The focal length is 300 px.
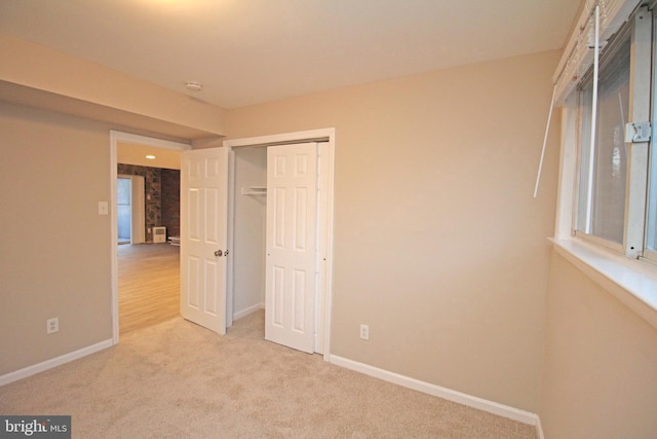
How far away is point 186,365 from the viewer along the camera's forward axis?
270cm

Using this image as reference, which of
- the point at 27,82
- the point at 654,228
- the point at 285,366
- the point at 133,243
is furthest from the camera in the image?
the point at 133,243

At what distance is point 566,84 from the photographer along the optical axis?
1.55 metres

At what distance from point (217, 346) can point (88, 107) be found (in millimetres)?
2406

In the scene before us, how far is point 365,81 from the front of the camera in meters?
2.54

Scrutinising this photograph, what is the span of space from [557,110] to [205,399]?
3.13 meters

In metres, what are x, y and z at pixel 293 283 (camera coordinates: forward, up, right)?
(3.10, -0.65, -0.36)

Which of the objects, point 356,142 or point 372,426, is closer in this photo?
point 372,426

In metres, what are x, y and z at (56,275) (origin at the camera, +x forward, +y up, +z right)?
(2.66, -0.49, -2.38)

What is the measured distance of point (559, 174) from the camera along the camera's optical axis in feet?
6.29

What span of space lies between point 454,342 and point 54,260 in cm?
340

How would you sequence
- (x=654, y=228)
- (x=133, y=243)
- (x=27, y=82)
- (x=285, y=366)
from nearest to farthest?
(x=654, y=228) → (x=27, y=82) → (x=285, y=366) → (x=133, y=243)

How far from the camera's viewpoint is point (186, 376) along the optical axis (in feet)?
8.30

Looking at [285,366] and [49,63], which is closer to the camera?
[49,63]

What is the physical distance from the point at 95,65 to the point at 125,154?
15.4 feet

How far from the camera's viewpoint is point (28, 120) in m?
2.44

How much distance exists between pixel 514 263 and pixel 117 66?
3283mm

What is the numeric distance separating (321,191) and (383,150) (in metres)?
0.72

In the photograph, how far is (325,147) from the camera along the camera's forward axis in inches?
112

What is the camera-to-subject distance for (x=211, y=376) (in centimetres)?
253

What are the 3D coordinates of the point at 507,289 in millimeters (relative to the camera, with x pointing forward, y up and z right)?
(2115, -486, 1247)

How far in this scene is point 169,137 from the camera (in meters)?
3.55

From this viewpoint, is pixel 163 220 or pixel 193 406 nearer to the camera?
pixel 193 406
